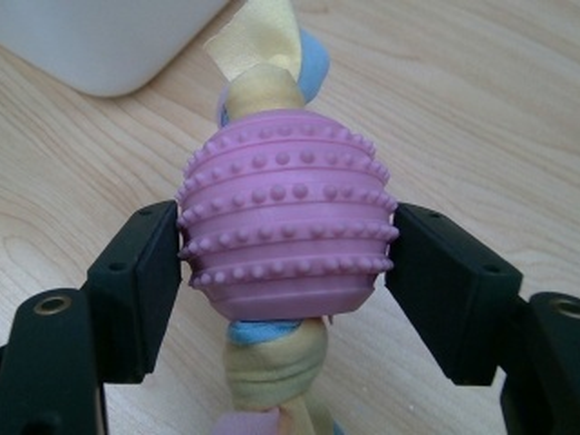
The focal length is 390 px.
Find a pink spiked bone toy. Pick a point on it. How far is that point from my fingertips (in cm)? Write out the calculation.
Where the fingertips would meet: pixel (283, 247), depth: about 11.2 cm
Pink spiked bone toy: pixel (287, 203), depth: about 8.2 cm
Ahead = object depth - fingertip depth = 8.2 - 11.2 = -3.0 cm
Right of the fingertips: about -0.2 cm
Down from the fingertips: about -1.1 cm
Straight-line distance = sqrt(ahead^2 + right^2 + down^2) = sqrt((-3.0)^2 + (-0.2)^2 + (-1.1)^2) = 3.2 cm
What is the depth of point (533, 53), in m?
0.233
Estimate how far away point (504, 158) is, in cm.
20.7
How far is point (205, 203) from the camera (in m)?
0.089
